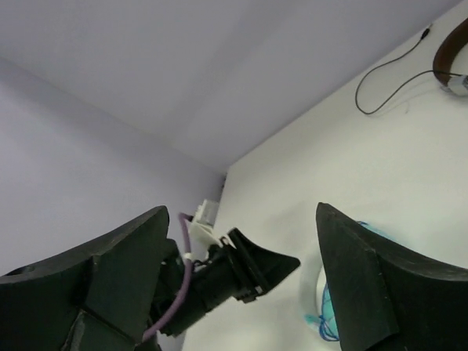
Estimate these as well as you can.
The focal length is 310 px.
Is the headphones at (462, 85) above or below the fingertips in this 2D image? above
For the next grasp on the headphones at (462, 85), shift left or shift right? right
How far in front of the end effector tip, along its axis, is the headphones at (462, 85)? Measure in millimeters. 282
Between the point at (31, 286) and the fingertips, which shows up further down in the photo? the point at (31, 286)
